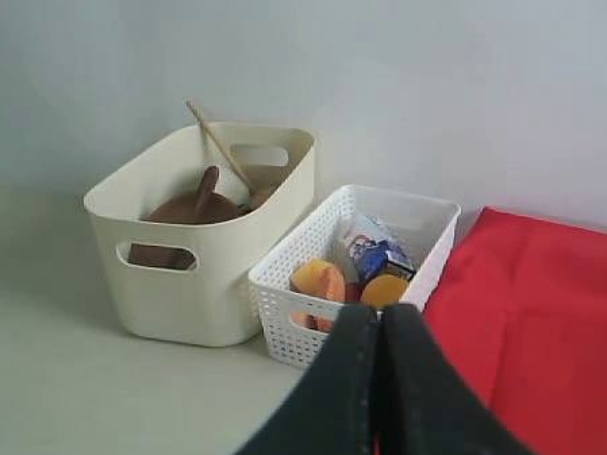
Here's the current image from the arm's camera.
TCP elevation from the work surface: 14 inches
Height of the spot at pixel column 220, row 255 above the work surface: 4 inches
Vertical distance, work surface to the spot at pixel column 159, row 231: 5 inches
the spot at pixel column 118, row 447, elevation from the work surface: 0 inches
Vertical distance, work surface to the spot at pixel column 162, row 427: 0 inches
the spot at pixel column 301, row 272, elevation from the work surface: 2 inches
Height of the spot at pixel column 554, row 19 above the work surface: 11 inches
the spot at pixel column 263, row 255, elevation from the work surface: 3 inches
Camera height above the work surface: 17 inches
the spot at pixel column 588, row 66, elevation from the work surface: 9 inches
